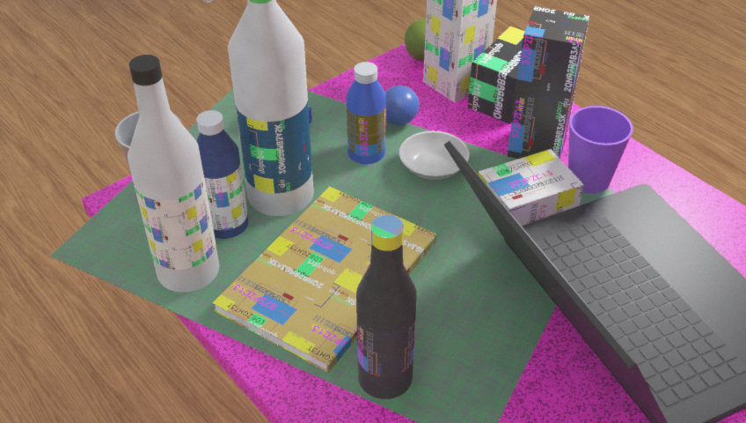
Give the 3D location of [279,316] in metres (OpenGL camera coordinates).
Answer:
(-0.107, -0.120, -1.018)

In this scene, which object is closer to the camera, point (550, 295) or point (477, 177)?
point (477, 177)

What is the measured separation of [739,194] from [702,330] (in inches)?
52.87

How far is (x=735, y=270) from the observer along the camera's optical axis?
1.07 metres

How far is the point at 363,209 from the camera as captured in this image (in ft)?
3.76

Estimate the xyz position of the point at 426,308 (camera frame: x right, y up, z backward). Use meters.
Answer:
(0.063, -0.114, -1.046)

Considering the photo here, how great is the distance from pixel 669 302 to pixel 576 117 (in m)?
0.28

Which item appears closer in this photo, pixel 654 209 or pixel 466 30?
pixel 654 209

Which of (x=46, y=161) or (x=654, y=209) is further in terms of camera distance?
(x=46, y=161)

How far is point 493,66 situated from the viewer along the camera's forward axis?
1.26 meters

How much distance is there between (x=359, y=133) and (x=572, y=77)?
28.7 cm

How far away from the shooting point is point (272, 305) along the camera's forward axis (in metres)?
1.03

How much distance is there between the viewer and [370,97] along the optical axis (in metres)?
1.16

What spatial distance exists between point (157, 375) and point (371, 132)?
0.89 meters

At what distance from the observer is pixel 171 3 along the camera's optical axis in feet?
9.45

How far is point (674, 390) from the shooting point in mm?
947

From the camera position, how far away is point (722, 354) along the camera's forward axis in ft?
3.22
